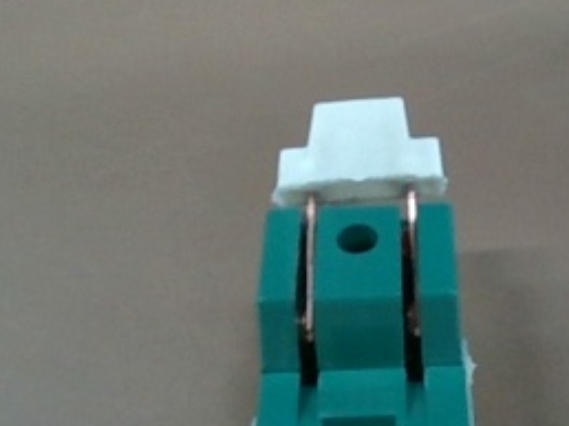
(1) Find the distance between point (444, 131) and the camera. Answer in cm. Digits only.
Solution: 27.8
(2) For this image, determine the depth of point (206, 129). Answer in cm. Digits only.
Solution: 29.5
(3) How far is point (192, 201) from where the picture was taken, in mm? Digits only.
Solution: 270
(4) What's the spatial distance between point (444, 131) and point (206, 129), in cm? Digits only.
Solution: 7.9
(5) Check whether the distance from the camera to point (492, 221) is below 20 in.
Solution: yes
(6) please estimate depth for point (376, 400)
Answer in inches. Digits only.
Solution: 6.6
